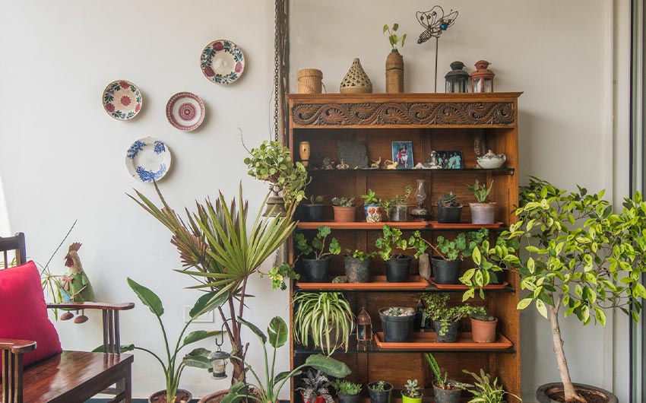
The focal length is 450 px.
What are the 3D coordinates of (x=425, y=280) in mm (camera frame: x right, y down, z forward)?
(620, 477, 2748)

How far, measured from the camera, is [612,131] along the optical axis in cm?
284

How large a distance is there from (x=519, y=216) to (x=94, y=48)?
112 inches

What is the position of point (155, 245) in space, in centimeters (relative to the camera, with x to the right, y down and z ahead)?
(-109, 29, 295)

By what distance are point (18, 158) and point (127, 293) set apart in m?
1.15

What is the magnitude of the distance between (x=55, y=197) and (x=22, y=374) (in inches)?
58.7

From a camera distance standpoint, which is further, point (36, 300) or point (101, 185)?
point (101, 185)

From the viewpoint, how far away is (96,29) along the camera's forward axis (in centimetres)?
294

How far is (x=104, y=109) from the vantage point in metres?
2.93

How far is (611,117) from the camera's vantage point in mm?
2832

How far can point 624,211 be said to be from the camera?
7.99ft

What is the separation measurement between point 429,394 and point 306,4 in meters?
2.59

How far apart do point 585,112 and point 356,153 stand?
1.48 meters

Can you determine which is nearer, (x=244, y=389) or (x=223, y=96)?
(x=244, y=389)

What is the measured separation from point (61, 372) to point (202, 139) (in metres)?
1.52

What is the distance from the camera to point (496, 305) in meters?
2.84

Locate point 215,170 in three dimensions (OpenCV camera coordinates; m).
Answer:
(-0.70, -0.20, 2.93)

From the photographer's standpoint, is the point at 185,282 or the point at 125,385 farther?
the point at 185,282

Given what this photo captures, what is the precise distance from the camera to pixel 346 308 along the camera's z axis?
262 centimetres

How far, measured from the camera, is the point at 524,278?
239 centimetres

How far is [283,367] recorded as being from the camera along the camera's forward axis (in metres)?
2.89
